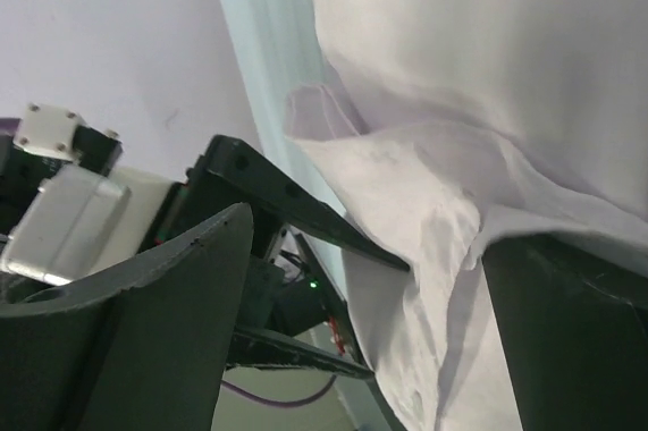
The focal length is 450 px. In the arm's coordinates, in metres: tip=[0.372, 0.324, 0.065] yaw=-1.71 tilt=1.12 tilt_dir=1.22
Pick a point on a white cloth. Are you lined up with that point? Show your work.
White cloth: pixel (523, 39)
Spot straight below the gripper: (424, 190)
Error right in the picture ≈ 0.023 m
Error up in the picture ≈ 0.065 m
Picture right, in the arm's axes = (cos(yaw), sin(yaw)) = (cos(-1.71), sin(-1.71)) = (-0.139, -0.990)
Picture up, in the arm's axes = (-sin(yaw), cos(yaw)) = (0.990, -0.139)
Move = error right × picture right + error up × picture up = 0.023 × (-0.139, -0.990) + 0.065 × (0.990, -0.139) = (0.061, -0.032) m
Goal = tip + move = (0.372, 0.324) + (0.061, -0.032) = (0.433, 0.292) m
Distance to move = √(0.061² + (-0.032)²) = 0.069 m
Lined up (within 0.02 m)? 0.069 ≥ 0.02, so no
